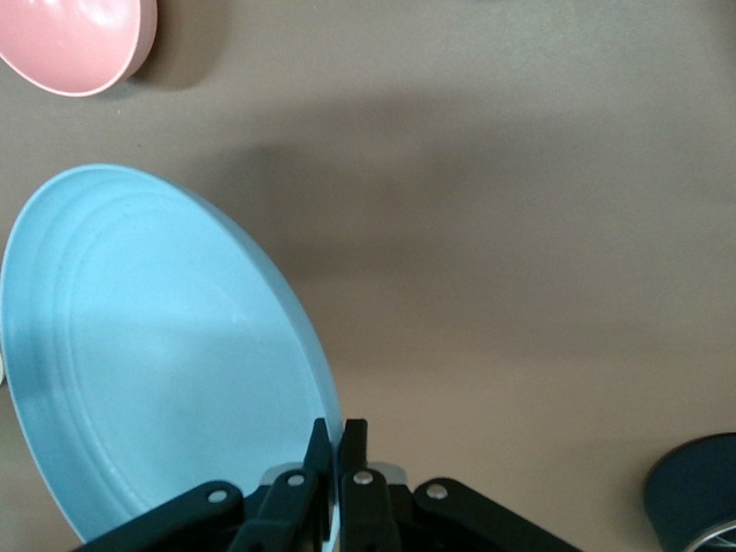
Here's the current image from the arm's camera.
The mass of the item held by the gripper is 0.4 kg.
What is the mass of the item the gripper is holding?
Its mass is 0.4 kg.
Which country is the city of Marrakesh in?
Marrakesh is in Morocco.
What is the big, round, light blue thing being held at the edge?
It is a plate.
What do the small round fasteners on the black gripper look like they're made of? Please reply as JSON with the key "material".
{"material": "metal"}
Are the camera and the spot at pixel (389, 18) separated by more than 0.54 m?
no
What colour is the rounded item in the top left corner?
It is pink.
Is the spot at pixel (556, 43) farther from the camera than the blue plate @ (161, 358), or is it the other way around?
the spot at pixel (556, 43)
